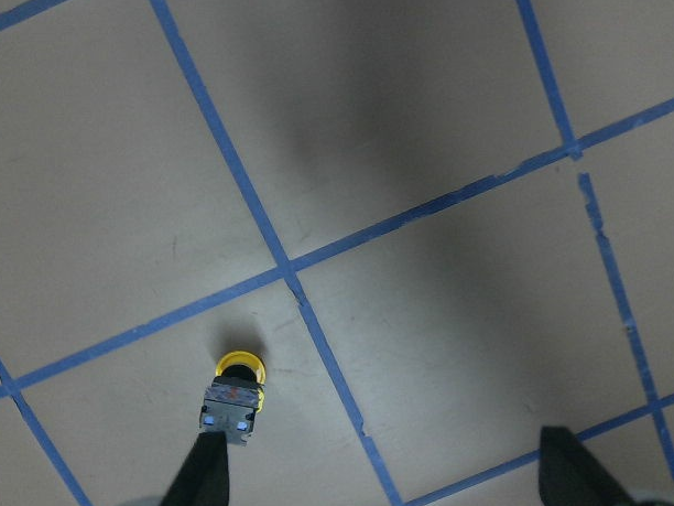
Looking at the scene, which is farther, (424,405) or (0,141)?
(424,405)

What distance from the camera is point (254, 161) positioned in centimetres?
38.5

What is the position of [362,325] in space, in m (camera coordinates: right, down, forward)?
(0.021, 0.059, 0.416)

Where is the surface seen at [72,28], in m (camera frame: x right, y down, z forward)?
(-0.186, -0.158, 0.360)

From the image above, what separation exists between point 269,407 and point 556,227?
0.906 feet

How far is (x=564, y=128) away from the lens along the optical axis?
38.9cm

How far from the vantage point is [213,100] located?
0.374m

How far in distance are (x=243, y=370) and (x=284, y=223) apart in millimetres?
119

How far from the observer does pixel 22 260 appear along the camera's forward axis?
1.286 ft

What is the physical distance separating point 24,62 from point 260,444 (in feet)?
1.129

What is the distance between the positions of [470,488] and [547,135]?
309 millimetres

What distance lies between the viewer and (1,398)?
1.361 ft

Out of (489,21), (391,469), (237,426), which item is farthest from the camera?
(391,469)

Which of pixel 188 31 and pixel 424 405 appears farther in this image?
pixel 424 405

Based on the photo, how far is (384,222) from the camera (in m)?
0.398

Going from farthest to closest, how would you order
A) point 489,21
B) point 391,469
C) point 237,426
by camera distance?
point 391,469 > point 489,21 > point 237,426

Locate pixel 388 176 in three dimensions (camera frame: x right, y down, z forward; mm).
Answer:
(39, -58, 391)

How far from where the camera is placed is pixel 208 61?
368 millimetres

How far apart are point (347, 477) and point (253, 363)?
136 mm

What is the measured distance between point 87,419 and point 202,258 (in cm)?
16.9

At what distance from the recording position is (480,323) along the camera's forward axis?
420 mm

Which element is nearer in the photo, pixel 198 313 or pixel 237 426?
pixel 237 426

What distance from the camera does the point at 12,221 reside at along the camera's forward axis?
0.385 m
